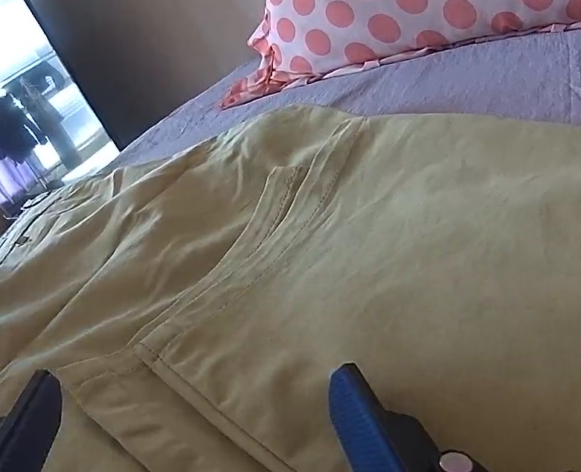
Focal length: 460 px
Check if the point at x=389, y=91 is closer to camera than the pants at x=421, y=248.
nope
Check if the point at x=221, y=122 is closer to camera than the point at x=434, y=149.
nope
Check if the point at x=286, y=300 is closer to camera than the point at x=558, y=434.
nope
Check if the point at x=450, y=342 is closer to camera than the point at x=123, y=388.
yep
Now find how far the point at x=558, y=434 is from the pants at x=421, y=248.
8.9 centimetres
